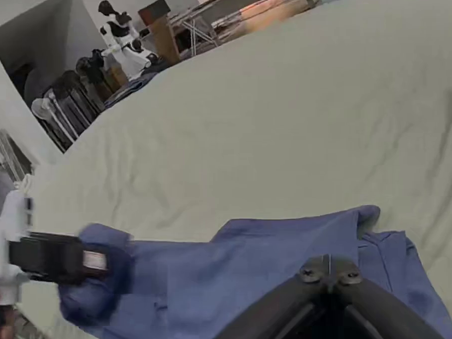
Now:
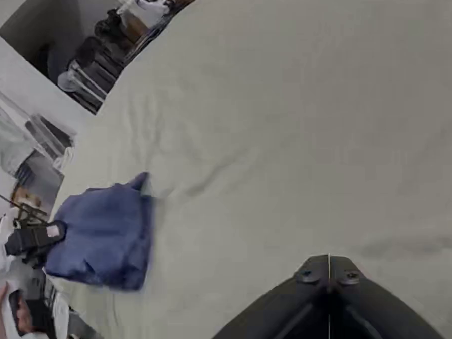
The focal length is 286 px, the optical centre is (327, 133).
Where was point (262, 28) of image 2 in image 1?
[233, 104]
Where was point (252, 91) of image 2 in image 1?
[218, 154]
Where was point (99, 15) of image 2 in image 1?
[83, 52]
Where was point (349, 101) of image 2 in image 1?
[289, 169]
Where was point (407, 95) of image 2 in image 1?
[329, 167]
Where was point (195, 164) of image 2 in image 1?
[164, 204]
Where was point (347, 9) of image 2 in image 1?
[301, 99]
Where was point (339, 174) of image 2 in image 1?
[273, 219]
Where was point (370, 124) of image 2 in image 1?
[300, 186]
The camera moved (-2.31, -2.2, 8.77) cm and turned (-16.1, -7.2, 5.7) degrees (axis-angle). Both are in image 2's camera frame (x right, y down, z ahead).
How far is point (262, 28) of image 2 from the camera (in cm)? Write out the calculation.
Same point in image 1: (233, 104)
Lens distortion: too large to triangulate
Depth ≈ 44.3 cm
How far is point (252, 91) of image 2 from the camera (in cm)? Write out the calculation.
Same point in image 1: (218, 154)
Lens distortion: too large to triangulate
Depth ≈ 34.5 cm
